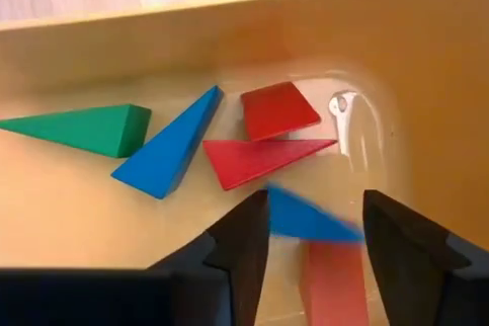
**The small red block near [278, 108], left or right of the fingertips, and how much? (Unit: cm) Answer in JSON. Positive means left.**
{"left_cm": 1.4}

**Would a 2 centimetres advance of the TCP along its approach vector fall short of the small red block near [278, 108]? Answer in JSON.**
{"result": true}

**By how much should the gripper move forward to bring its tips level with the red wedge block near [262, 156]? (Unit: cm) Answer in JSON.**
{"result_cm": 3.9}

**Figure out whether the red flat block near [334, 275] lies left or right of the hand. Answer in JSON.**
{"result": "right"}

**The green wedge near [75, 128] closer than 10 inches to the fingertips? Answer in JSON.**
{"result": true}

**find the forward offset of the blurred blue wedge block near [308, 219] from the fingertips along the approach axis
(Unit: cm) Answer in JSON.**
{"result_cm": 3.8}

